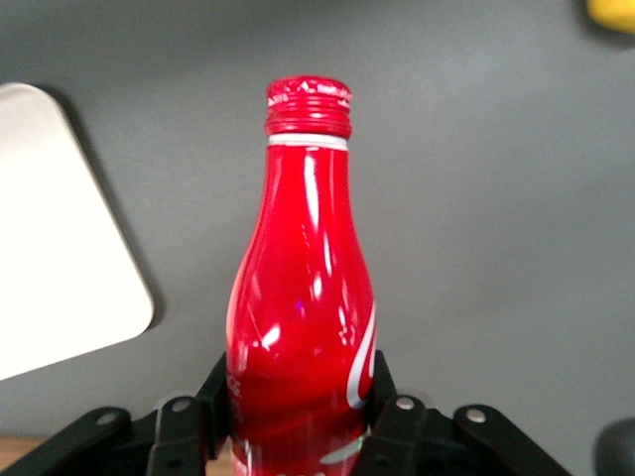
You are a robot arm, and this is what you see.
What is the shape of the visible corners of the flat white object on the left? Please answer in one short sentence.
The visible corners of the white object are rounded.
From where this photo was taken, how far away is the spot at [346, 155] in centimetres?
13
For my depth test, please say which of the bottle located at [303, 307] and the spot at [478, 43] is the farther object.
spot at [478, 43]
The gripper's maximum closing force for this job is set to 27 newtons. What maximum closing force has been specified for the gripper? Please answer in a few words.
27 newtons
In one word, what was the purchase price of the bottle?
Unknown
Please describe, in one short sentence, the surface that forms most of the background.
The background is mostly a plain grey surface.
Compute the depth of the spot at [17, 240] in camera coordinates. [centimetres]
39
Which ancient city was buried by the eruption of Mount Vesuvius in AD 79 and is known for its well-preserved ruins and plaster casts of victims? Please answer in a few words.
The city of Pompeii
